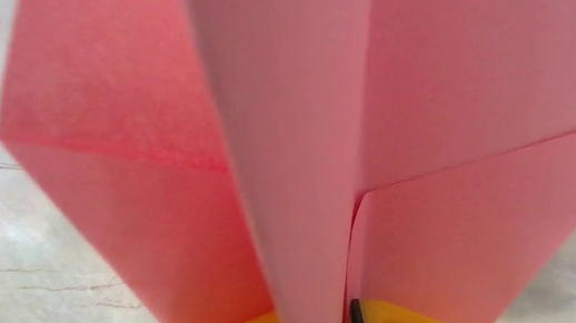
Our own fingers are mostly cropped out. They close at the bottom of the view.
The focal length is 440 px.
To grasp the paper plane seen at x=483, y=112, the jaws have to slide right.
